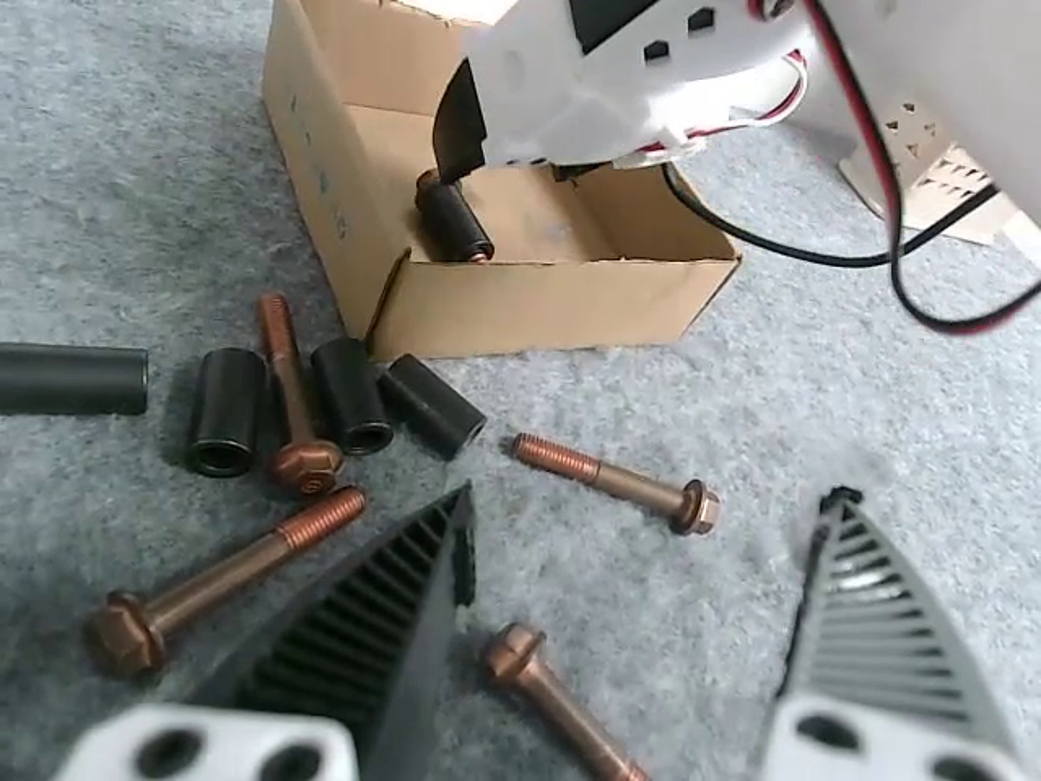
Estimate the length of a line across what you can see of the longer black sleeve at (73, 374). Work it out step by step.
Real size ≈ 1.8 cm
Edges: (73, 415), (74, 347)
Apparent size = √((74 - 73)² + (415 - 347)²) = 68 px
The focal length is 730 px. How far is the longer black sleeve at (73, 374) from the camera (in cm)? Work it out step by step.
Distance from the camera = focal length · real size / apparent size = 730 · 1.8 / 68 = 19.3 cm
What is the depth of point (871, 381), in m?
0.382
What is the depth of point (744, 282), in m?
0.393
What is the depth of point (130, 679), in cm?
16.5
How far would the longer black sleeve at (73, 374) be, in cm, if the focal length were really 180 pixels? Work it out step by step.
Distance from the camera = focal length · real size / apparent size = 180 · 1.8 / 68 = 4.8 cm
